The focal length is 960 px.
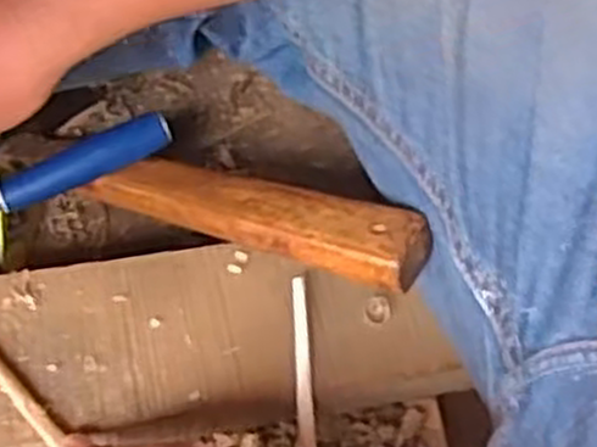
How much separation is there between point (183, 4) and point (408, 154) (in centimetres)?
14.3

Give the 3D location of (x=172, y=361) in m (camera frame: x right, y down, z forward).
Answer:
(-0.066, 0.072, 0.511)

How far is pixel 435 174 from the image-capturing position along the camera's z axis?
490mm

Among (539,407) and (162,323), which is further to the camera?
(162,323)

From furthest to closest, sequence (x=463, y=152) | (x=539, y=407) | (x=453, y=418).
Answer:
(x=453, y=418) → (x=463, y=152) → (x=539, y=407)

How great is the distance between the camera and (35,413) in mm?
475

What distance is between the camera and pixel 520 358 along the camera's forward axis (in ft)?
1.495

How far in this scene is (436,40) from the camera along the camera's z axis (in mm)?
482

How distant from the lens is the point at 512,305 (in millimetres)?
467

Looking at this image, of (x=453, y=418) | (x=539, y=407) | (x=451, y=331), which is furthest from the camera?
(x=453, y=418)

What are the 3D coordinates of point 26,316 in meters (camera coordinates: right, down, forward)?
(-0.143, 0.050, 0.502)

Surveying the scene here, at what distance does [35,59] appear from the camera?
1.429 ft

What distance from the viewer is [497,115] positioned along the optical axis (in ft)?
1.541

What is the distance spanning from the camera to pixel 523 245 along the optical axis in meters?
0.464

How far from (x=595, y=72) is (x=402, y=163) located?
0.103 m

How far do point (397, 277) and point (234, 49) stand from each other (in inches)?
7.23

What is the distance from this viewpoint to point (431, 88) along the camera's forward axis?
19.13 inches

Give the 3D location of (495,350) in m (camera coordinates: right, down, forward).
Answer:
(0.089, 0.057, 0.476)

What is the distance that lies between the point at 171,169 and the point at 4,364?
5.80 inches

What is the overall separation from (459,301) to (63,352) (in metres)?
0.201

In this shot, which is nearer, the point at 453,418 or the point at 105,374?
the point at 105,374

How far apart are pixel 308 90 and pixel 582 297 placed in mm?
184
